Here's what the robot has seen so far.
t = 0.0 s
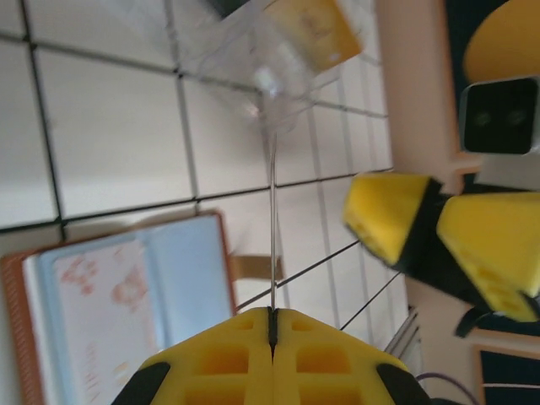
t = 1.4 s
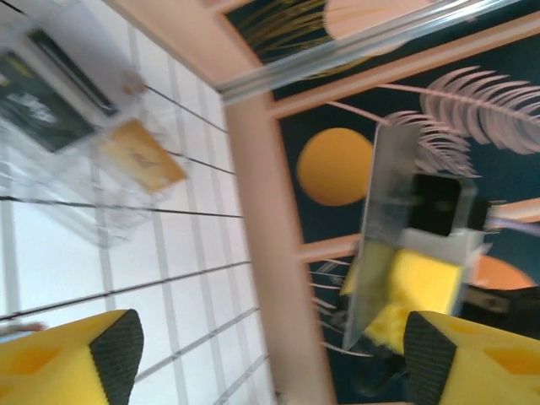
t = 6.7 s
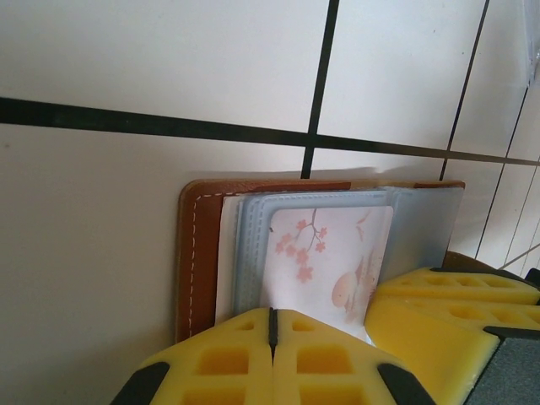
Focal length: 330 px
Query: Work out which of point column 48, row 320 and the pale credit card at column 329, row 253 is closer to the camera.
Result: Point column 48, row 320
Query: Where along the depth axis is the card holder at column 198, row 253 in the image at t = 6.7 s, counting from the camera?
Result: 79 mm
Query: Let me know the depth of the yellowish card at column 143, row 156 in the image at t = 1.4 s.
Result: 349 mm
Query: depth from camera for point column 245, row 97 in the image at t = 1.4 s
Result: 834 mm
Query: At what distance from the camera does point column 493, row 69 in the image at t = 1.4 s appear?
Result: 658 mm
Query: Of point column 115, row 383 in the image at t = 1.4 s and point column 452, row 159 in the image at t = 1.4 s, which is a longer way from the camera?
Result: Point column 452, row 159 in the image at t = 1.4 s
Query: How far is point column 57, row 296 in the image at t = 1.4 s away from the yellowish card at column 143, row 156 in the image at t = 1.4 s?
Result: 157 mm
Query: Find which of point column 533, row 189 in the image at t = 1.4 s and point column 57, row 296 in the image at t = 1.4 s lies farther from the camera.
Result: Point column 533, row 189 in the image at t = 1.4 s
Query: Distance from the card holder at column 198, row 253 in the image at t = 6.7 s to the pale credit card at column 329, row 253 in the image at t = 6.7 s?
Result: 44 mm
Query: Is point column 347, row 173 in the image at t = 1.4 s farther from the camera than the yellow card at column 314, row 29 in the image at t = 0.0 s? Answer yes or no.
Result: Yes
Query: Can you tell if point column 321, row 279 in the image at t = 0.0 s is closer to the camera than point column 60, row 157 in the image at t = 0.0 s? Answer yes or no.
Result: No
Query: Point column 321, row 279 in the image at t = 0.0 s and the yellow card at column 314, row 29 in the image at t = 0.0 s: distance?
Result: 274 mm
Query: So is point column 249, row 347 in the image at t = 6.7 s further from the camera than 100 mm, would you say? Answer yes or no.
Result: No
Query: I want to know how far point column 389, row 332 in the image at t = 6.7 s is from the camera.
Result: 117 mm
